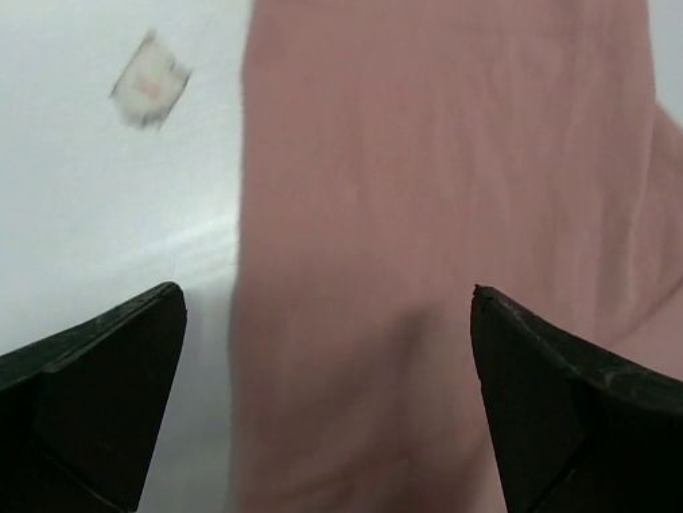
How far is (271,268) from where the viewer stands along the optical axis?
0.180 meters

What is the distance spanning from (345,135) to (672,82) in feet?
0.479

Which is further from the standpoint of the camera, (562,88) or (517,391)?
(562,88)

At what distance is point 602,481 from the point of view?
0.237 ft

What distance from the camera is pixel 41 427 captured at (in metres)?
0.082

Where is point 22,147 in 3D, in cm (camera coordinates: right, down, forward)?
(-10.3, -3.5, 16.9)

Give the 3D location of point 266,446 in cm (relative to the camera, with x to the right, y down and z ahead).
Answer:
(-2.4, 6.1, 17.3)

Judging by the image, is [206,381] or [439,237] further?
[439,237]

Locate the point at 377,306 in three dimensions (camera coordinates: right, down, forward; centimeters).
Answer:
(1.3, 1.7, 18.6)

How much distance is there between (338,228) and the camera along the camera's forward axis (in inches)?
7.31

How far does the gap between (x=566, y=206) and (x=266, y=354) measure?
4.99 inches

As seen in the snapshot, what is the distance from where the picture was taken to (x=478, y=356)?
0.141m

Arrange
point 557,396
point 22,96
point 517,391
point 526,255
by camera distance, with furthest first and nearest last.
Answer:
1. point 526,255
2. point 22,96
3. point 517,391
4. point 557,396

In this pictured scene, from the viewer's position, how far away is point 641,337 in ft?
0.671

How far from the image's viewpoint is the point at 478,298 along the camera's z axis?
0.141m

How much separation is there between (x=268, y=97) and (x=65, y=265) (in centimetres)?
8.8

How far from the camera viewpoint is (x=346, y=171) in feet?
0.618

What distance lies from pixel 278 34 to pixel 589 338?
0.531 ft

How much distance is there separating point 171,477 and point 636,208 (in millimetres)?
198

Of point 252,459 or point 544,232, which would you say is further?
point 544,232

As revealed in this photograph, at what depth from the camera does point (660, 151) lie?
215 mm

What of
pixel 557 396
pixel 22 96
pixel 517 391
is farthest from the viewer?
pixel 22 96
